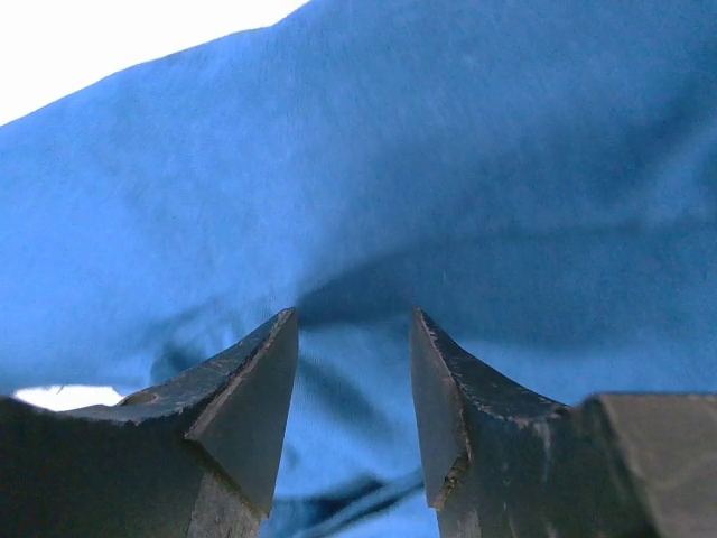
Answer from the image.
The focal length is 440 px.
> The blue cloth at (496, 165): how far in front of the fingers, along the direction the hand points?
2.3cm
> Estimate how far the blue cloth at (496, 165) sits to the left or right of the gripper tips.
4.3cm right
